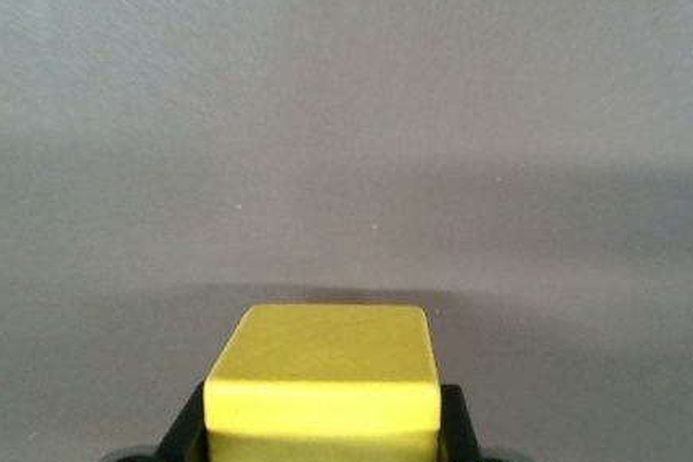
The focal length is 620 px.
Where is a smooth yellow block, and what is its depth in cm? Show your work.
Position in the image: (322, 391)
Edge pixels: (209, 440), (436, 440)
Span in the image = 436 - 209 = 227 px
Actual span: about 4.8 cm
Depth = focal length * actual span / span in the image = 620 * 4.8 / 227 = 13.1 cm
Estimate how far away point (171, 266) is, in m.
0.210
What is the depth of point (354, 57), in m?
0.198
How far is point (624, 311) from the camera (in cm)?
21.0
